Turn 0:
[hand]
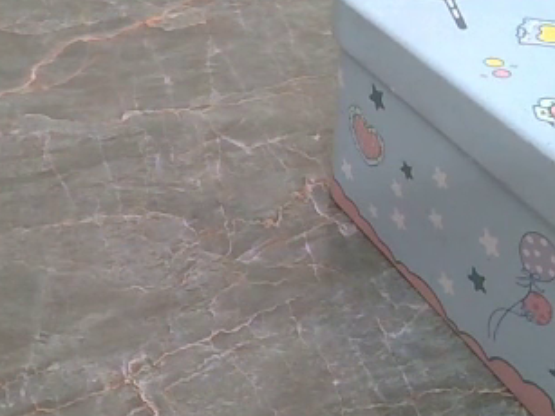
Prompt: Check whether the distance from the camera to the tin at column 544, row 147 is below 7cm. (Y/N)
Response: N

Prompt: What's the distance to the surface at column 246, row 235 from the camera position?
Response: 23.1cm

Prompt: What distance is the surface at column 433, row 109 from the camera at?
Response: 17.0cm

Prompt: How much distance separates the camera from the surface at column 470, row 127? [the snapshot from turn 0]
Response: 16.1cm

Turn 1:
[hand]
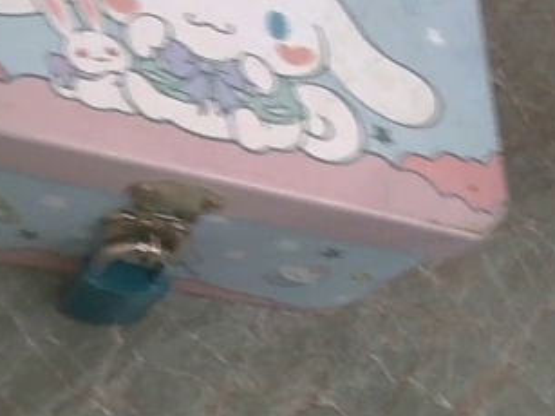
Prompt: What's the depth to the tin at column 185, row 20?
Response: 16.5cm

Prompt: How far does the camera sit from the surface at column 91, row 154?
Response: 14.2cm

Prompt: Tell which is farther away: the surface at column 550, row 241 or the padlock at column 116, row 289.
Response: The surface at column 550, row 241

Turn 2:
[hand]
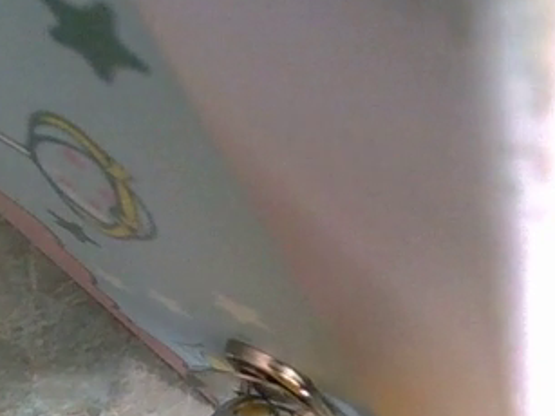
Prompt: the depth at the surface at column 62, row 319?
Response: 11.1cm

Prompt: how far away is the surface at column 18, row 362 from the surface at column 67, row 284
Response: 1.4cm

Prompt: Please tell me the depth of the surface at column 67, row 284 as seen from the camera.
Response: 11.0cm

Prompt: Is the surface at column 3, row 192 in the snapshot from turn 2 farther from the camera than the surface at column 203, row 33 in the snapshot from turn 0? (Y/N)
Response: N

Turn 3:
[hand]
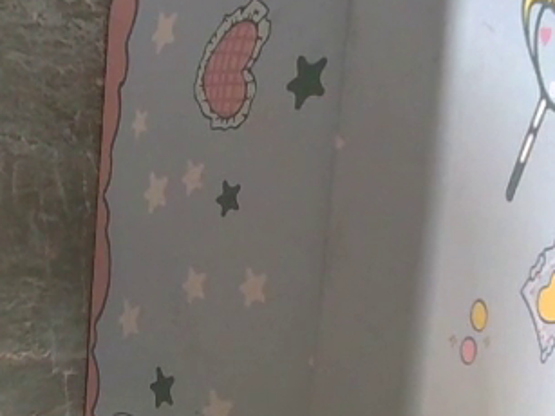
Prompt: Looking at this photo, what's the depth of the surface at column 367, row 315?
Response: 8.1cm

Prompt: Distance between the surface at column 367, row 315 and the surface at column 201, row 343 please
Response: 3.2cm

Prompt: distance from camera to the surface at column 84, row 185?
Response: 12.9cm

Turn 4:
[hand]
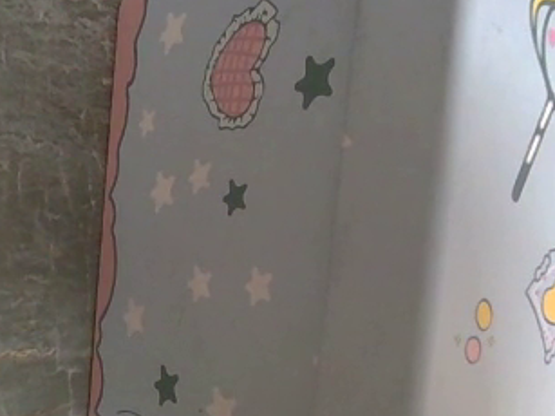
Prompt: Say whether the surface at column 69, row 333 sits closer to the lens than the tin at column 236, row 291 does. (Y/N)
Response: N

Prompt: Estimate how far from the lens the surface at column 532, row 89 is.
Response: 8.7cm

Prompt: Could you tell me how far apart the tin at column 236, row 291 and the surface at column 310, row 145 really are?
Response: 2.4cm

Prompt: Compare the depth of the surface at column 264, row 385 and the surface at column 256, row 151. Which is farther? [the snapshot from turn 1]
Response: The surface at column 264, row 385

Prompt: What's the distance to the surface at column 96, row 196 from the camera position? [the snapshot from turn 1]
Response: 15.8cm

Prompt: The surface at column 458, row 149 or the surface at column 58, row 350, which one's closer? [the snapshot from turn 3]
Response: The surface at column 458, row 149

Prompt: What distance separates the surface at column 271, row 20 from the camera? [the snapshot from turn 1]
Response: 17.7cm

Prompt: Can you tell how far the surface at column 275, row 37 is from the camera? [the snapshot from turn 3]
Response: 9.7cm

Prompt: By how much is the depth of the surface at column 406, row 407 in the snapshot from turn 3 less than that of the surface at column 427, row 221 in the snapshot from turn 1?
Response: 9.6cm

